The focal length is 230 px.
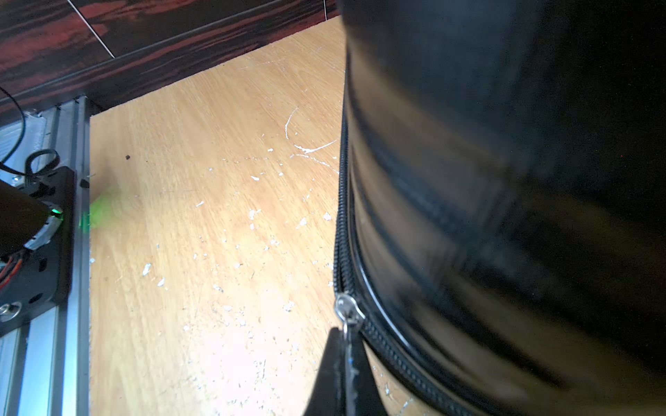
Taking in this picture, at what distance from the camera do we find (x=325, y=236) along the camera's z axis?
0.753 ft

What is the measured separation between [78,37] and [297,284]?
54.5 centimetres

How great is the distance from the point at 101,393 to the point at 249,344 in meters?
0.117

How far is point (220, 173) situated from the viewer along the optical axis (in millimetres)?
294

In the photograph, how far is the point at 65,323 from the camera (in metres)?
0.210

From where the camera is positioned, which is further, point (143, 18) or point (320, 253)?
point (143, 18)

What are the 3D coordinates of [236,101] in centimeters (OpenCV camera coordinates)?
(-15.8, -16.0, 38.0)

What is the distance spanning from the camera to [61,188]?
288 millimetres

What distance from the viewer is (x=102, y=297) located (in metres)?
0.222

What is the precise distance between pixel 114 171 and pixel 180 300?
0.229m

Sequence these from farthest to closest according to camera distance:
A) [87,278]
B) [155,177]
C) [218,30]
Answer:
[218,30]
[155,177]
[87,278]

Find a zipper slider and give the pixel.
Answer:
(347,309)

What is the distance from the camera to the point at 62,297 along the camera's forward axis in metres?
0.220

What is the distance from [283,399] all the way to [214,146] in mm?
291

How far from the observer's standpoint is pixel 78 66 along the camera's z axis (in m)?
0.410

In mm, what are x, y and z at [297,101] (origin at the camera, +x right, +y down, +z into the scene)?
(-54, -153, 362)

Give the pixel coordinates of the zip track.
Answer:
[340, 216]

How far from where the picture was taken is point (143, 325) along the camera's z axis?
0.669 feet
